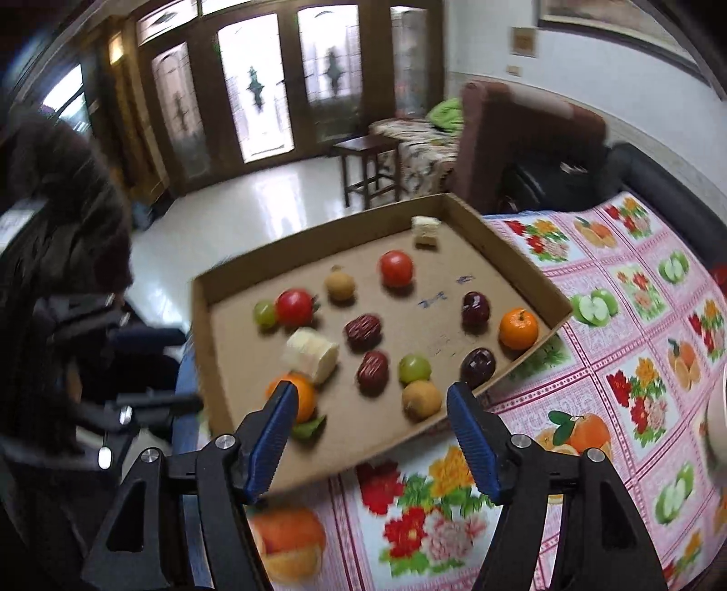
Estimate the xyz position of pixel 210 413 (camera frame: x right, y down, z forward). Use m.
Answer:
(-0.105, 0.066, 0.154)

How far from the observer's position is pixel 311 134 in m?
2.499

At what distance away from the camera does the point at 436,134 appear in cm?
184.3

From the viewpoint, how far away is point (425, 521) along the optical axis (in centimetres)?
14.5

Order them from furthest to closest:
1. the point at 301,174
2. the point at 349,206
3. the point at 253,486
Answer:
the point at 301,174, the point at 349,206, the point at 253,486

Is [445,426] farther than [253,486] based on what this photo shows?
Yes

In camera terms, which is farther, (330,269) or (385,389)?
(330,269)

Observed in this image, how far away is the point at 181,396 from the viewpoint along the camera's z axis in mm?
123

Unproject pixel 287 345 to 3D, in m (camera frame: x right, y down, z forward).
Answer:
(-0.060, 0.023, 0.195)

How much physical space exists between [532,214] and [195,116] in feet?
10.401

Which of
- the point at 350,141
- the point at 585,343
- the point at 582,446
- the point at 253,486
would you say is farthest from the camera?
the point at 350,141

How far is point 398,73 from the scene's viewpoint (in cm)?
215.2

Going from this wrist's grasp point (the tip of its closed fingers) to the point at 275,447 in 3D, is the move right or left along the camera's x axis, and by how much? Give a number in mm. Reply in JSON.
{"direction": "left", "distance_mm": 34}

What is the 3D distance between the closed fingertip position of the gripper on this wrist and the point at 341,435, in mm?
74

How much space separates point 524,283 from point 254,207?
91.87 inches

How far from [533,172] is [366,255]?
3.994 ft

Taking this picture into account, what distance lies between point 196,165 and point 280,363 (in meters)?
3.270

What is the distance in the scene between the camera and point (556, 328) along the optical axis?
0.628 feet

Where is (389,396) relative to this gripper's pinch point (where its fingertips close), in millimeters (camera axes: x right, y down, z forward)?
(12, 24, 69)

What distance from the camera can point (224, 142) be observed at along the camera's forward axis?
2257 mm

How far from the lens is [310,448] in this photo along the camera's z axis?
0.175 m

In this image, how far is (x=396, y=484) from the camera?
163mm

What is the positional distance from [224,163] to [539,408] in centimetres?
331.3

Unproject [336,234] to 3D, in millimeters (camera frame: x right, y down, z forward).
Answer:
(-36, -83, 286)

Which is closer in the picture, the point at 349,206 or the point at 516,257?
the point at 516,257

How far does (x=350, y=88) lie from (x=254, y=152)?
1.216 meters

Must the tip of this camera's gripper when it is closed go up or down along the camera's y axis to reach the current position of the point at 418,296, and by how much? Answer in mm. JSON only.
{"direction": "up", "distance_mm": 52}
